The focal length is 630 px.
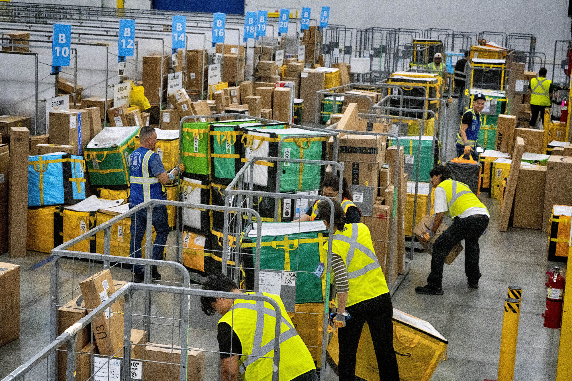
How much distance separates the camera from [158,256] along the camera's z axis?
23.0ft

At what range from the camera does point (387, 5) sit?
2638 centimetres

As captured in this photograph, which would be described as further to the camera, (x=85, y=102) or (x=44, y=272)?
(x=85, y=102)

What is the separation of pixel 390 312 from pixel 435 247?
2722 millimetres

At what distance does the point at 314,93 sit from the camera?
52.1ft

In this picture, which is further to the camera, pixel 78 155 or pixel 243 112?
pixel 243 112

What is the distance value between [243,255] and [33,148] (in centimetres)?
510

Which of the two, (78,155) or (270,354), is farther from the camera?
(78,155)

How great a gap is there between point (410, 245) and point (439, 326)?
248 cm

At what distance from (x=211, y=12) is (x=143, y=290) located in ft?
85.1

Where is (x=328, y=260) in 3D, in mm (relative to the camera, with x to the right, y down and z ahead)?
(299, 493, 4383)

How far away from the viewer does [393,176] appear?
7605 mm

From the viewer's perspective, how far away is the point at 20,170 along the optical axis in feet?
24.5

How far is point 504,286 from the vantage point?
299 inches

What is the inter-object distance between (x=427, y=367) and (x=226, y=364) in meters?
2.25

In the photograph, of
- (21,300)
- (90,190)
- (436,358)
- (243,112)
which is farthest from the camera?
(243,112)

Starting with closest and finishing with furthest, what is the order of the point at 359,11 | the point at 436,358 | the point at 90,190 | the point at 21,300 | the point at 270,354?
the point at 270,354 → the point at 436,358 → the point at 21,300 → the point at 90,190 → the point at 359,11

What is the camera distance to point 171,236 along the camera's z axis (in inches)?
344

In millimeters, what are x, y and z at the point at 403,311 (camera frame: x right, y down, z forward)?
(1233, 1274, 6574)

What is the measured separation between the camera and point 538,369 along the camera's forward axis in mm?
5641

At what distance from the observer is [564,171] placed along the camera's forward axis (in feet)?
30.7

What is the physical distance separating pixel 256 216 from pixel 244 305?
1.05 m

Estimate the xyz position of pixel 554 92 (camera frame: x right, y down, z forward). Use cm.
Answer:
(870, -317, 2025)
